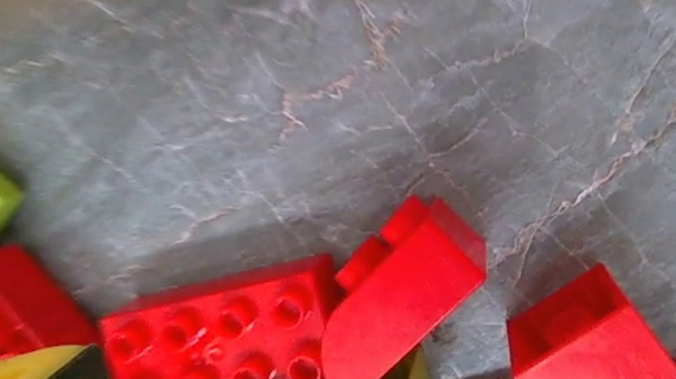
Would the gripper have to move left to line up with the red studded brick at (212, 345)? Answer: yes
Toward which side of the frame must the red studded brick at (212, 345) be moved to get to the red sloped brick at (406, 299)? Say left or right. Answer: right
